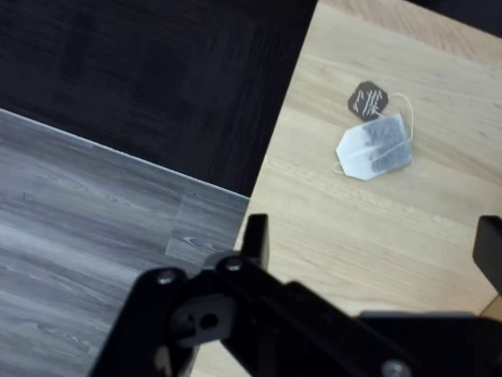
The estimated depth of the teabag at <374, 145> from the camera is 0.316 m.
The real-world width of the dark tag at <367, 102> is close to 0.026 m.
Seen from the camera, the dark tag at <367, 102> lies at a depth of 0.313 m.
The teabag at <374, 145> is roughly 0.058 m across.
From the teabag at <374, 145> to the dark tag at <367, 102> it is 0.035 m.
